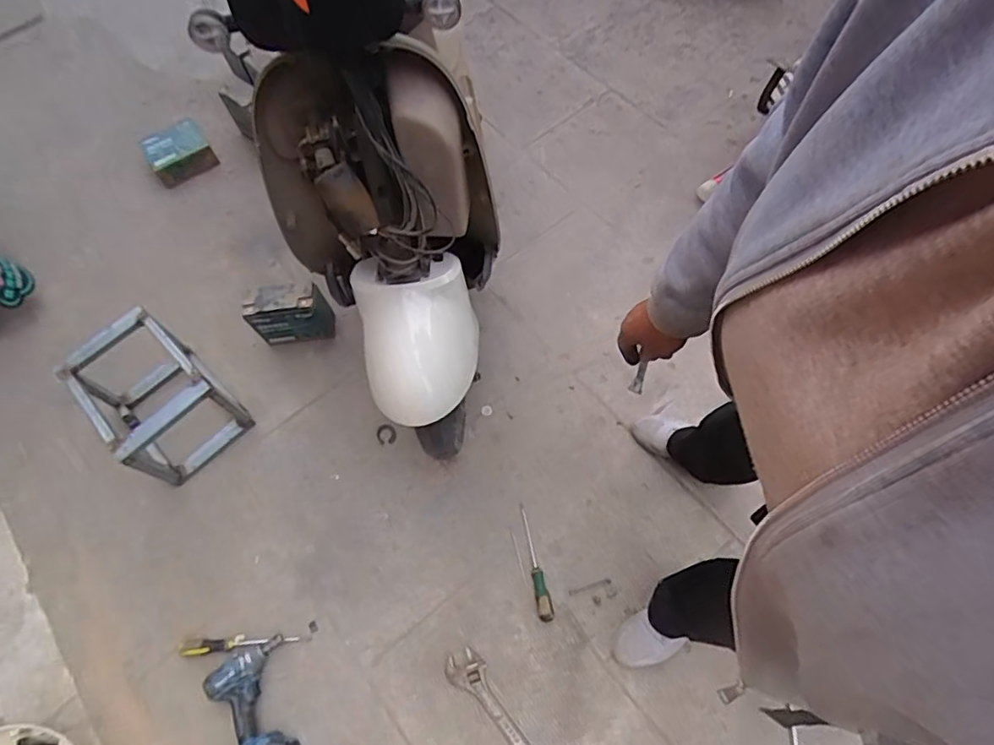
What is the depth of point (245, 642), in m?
1.202
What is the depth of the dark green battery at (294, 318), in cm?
154.1
